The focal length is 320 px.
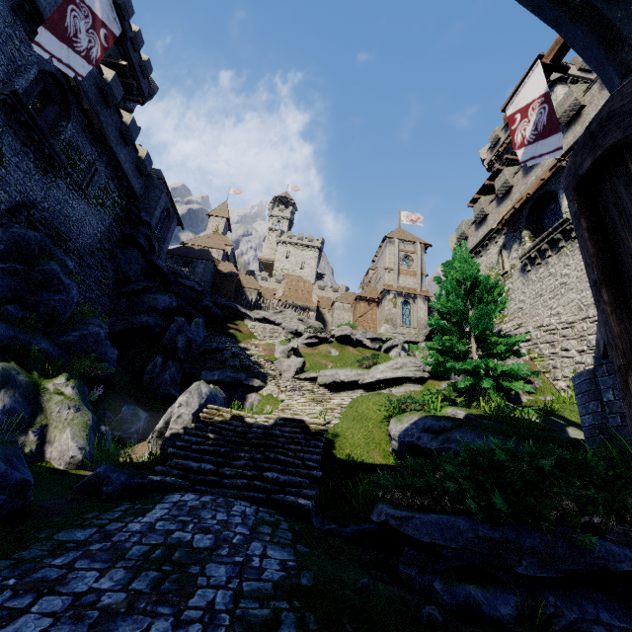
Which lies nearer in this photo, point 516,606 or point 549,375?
point 516,606

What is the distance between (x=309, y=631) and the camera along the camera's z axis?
2867 millimetres

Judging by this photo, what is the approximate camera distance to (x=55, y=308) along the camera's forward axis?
49.0ft

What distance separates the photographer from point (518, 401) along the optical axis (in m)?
14.6

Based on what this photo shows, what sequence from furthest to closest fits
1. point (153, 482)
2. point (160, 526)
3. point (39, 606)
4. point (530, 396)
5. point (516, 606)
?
point (530, 396), point (153, 482), point (160, 526), point (516, 606), point (39, 606)

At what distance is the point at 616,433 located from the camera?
4570 mm

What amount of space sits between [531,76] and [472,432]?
808 cm

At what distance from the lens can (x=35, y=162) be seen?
17.3 meters

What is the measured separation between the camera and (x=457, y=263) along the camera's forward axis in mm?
14898

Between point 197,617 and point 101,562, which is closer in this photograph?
point 197,617

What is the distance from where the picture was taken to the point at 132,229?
26984 millimetres

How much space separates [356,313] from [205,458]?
126ft

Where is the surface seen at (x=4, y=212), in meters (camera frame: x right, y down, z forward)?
(-15.74, -5.21, 15.97)

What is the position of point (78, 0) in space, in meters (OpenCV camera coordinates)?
(-4.44, -5.89, 5.90)

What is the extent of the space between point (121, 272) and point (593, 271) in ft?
98.1

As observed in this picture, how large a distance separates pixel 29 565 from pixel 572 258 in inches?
935

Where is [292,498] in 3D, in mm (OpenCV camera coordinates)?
(-490, 3849, 6676)

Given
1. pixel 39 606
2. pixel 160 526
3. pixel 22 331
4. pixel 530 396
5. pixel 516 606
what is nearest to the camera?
pixel 39 606

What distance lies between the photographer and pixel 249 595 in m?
3.29

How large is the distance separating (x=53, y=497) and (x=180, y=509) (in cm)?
282

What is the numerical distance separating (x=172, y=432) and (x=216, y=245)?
45.2m

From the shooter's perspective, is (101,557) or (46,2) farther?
(46,2)

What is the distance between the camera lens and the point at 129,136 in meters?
24.1
